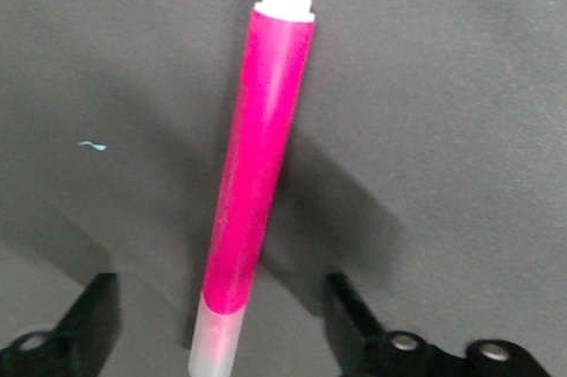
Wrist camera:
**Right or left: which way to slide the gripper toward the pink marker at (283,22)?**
right

